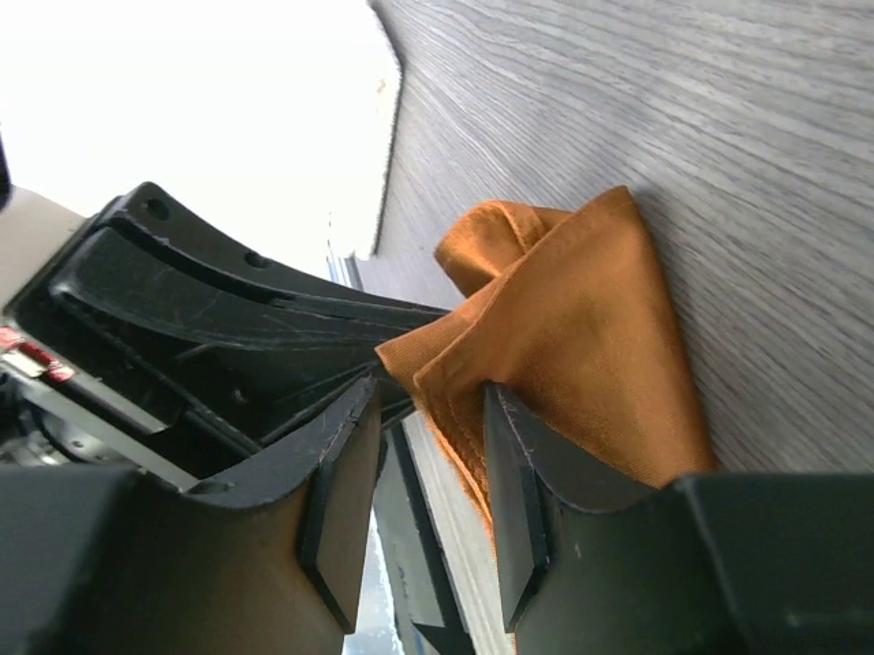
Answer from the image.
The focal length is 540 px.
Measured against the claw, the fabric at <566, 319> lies right.
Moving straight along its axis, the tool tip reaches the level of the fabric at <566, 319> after 1.4 cm.
